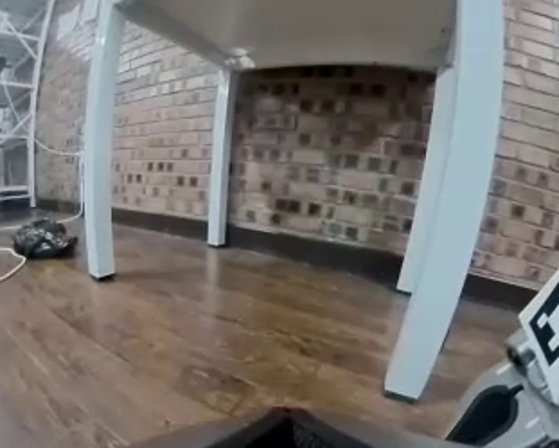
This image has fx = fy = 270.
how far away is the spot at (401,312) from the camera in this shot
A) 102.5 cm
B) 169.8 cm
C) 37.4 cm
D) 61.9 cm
D)
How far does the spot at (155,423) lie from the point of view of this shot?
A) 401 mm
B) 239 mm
B)
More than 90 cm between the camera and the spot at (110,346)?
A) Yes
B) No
B)
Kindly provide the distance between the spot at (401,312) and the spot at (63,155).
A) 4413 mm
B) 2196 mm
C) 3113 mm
B)
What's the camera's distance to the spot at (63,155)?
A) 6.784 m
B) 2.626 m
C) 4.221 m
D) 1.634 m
D)
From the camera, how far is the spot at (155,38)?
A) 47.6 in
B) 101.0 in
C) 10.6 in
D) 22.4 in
A)
